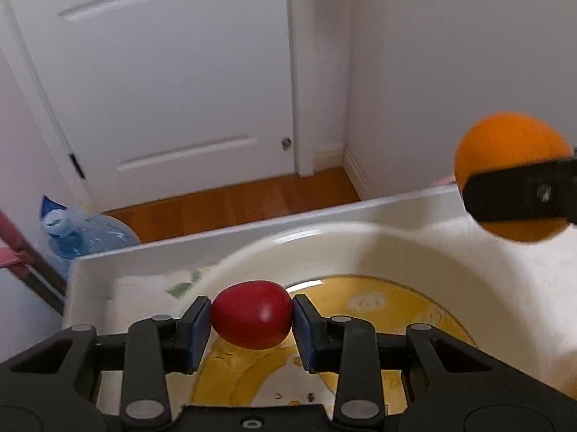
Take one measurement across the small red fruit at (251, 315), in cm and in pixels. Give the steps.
True size ≈ 2.8 cm
Opposite edges: (251, 280), (251, 349)
Size in the image = 349 - 280 = 69 px
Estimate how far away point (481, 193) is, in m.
0.108
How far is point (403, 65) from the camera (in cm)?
74.8
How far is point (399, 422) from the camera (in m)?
0.055
